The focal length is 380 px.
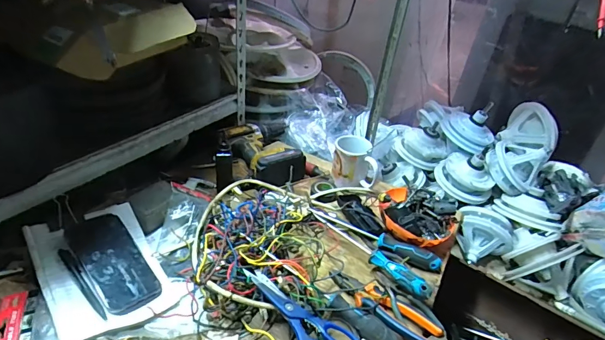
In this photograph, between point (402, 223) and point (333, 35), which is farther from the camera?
point (333, 35)

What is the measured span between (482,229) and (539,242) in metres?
0.117

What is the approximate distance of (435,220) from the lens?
2.264 ft

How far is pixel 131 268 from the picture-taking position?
0.566 metres

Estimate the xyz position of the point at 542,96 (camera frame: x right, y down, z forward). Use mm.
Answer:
(655, -200, 1027)

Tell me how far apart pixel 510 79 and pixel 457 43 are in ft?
0.763

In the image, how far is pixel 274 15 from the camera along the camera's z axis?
1.090 meters

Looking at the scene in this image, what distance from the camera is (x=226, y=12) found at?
1212mm

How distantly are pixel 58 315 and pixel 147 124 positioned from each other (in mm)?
439

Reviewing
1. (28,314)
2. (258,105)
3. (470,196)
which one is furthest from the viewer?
(258,105)

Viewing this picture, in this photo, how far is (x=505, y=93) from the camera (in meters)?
1.159

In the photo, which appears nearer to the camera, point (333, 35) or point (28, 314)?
point (28, 314)

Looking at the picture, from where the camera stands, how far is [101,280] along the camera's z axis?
54.0cm

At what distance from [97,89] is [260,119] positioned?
516mm

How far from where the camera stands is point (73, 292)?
0.515 m

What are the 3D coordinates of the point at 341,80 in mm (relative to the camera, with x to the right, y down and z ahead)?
(163, -375, 1576)

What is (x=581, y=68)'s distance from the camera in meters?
1.109

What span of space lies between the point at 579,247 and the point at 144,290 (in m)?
0.837

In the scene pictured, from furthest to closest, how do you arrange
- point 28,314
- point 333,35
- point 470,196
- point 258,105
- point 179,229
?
point 333,35 → point 258,105 → point 470,196 → point 179,229 → point 28,314

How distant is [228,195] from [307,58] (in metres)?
0.630

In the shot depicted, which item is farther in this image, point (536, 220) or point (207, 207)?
point (536, 220)

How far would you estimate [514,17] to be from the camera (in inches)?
42.19

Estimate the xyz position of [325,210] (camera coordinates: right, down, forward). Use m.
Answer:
(0.046, 0.080, 0.755)
